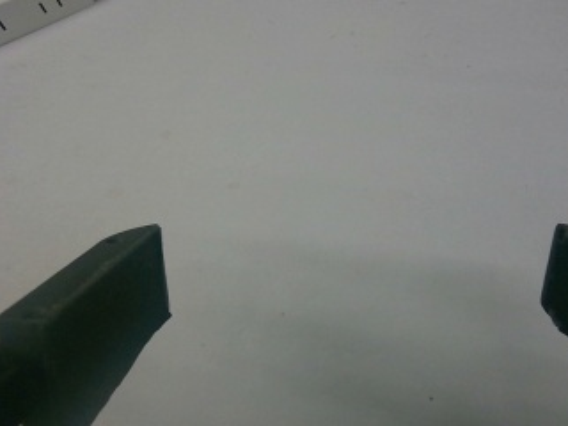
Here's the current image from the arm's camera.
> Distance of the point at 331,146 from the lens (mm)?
Around 191 mm.
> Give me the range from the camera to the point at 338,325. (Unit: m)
Close to 0.13 m.
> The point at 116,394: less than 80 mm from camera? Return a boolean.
false
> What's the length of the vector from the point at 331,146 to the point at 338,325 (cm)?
Just about 9 cm.
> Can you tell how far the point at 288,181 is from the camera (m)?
Maybe 0.18 m.
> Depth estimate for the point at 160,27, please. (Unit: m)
Somewhere near 0.31 m.
